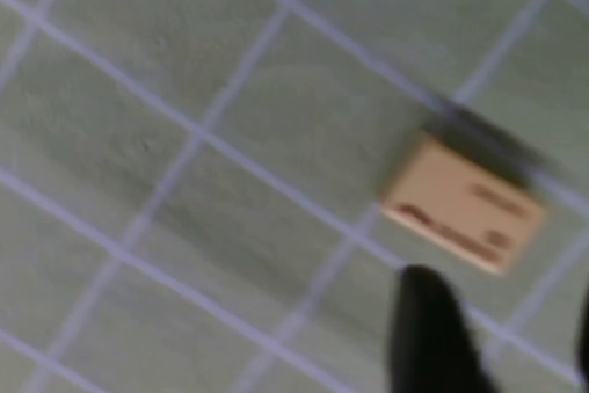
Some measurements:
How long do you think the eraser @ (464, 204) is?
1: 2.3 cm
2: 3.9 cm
2
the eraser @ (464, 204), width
2.3 cm
